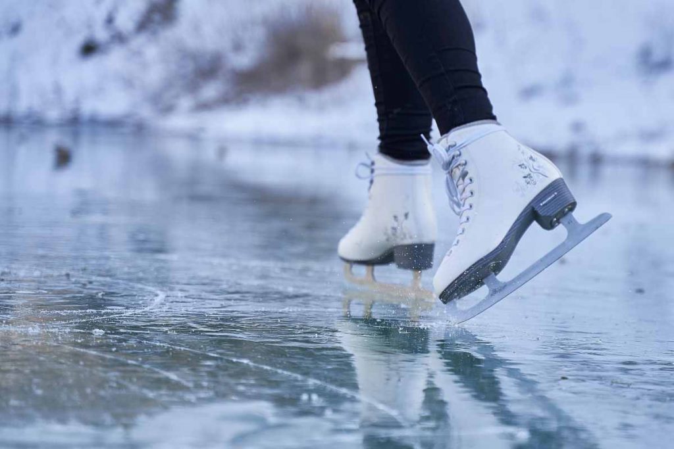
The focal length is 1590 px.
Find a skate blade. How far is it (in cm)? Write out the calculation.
Position in the image: (530, 271)
Opposite edges: (452, 321), (609, 213)
Size in the image = √((609 - 452)² + (321 - 213)²) = 191 px
Actual size ≈ 28.3 cm
Depth = focal length × actual size / size in the image = 1590 × 28.3 / 191 = 235.6 cm
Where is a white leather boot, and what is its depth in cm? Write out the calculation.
Position in the image: (493, 201)
Opposite edges: (466, 294), (511, 137)
Size in the image = √((511 - 466)² + (294 - 137)²) = 163 px
Actual size ≈ 24.8 cm
Depth = focal length × actual size / size in the image = 1590 × 24.8 / 163 = 241.9 cm
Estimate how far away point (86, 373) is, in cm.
194.7
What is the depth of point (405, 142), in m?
2.784
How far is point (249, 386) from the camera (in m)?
1.937
